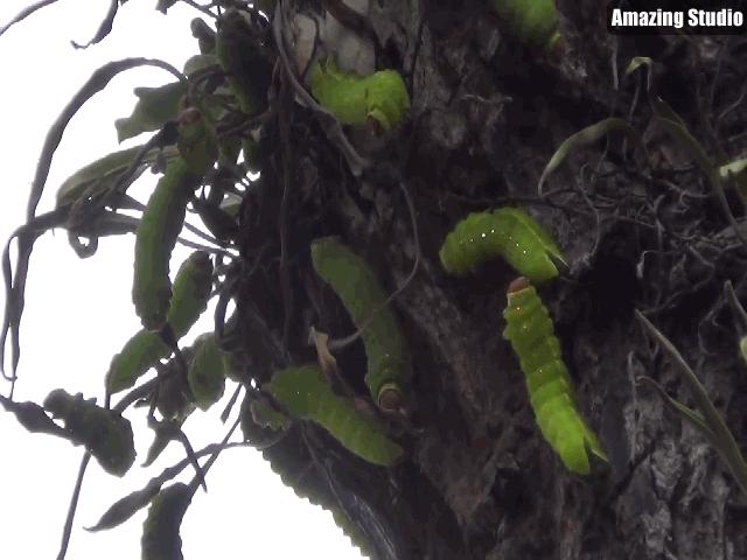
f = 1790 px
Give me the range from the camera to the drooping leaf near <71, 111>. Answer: 0.70 m.
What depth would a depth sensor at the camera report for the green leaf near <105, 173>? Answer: 0.74 m.
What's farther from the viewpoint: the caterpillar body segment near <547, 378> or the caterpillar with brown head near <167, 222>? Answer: The caterpillar with brown head.
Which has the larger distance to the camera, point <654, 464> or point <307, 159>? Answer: Point <307, 159>.
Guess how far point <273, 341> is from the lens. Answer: 0.68 m.
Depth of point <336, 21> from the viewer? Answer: 0.66 m.
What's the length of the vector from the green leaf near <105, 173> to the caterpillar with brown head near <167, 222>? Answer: 0.09 m.
